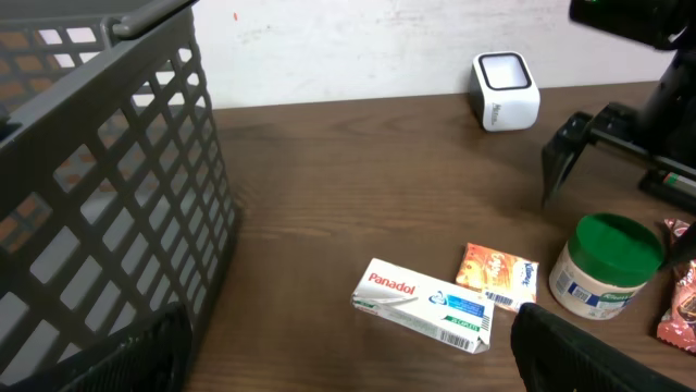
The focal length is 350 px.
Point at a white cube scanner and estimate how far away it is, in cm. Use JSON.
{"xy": [504, 92], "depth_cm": 53.6}
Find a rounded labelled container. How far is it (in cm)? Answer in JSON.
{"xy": [610, 259], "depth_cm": 29.2}
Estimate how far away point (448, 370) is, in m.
0.31
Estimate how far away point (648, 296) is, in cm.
35.0
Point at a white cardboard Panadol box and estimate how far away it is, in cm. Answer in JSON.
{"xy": [433, 306], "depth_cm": 33.1}
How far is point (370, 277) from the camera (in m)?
0.36
